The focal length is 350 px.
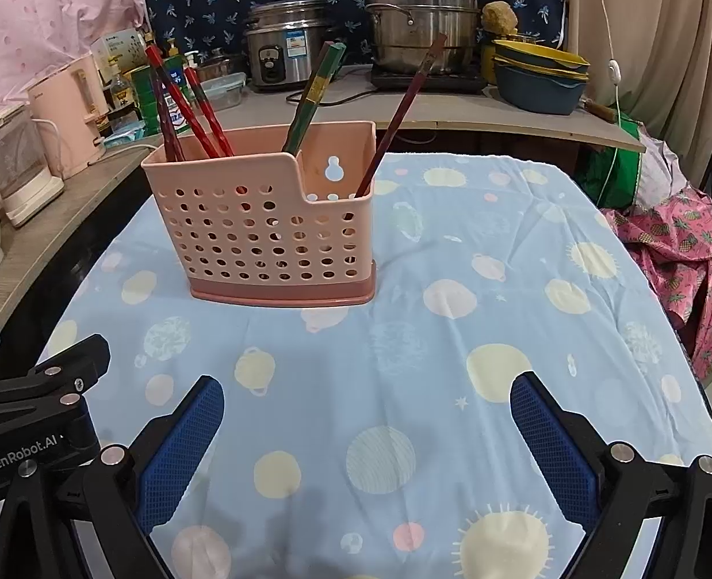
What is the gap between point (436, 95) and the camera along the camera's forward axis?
72.9 cm

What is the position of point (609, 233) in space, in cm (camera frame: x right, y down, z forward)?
(32.7, -7.0, 37.3)

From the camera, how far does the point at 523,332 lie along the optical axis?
27.7 centimetres

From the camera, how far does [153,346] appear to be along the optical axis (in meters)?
0.292

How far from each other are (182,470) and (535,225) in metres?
0.425

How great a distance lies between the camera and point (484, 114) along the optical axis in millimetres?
628

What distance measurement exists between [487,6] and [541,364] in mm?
918

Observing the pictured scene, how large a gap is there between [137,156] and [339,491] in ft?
2.176

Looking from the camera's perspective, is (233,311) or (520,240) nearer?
(233,311)

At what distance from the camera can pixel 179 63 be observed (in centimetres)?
60.8

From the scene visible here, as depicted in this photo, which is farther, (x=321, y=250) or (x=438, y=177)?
(x=438, y=177)

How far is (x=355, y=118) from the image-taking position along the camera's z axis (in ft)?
2.057

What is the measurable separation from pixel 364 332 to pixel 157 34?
137.8 centimetres

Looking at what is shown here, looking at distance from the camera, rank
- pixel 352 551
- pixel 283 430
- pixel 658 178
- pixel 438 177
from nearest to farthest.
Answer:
1. pixel 352 551
2. pixel 283 430
3. pixel 438 177
4. pixel 658 178

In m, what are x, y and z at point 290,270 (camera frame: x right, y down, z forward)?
(-0.055, -0.016, 0.295)

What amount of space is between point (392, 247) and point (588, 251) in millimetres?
231

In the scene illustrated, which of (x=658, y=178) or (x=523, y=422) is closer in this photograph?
(x=523, y=422)

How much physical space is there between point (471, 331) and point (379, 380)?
0.088 meters

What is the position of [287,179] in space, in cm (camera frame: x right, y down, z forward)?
(-4.8, -7.5, 23.5)

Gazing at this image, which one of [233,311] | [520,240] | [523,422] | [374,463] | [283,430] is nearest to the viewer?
[523,422]

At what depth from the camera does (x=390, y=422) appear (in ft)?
0.776

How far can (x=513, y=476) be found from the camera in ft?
0.647

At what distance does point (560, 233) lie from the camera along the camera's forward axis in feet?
1.233
